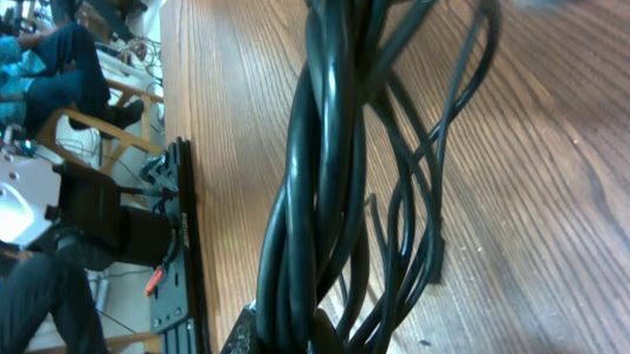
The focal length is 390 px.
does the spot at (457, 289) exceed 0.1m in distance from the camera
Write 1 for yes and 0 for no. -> 1
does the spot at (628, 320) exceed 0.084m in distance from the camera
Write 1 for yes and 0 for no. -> 1
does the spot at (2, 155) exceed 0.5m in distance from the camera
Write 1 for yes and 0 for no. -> 0
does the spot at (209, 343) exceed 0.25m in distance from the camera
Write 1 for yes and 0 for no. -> 1
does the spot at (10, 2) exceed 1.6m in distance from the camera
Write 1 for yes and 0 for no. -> 1
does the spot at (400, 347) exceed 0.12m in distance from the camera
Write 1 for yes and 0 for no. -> 1
